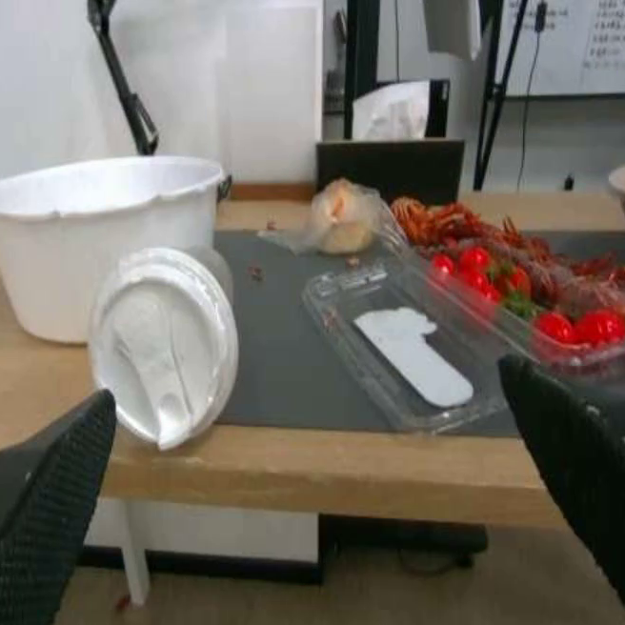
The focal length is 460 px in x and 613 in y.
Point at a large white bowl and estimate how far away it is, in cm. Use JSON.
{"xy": [61, 225], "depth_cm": 34.5}
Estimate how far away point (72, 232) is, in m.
0.348
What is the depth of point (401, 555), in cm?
123.2
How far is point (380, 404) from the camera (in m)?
0.302
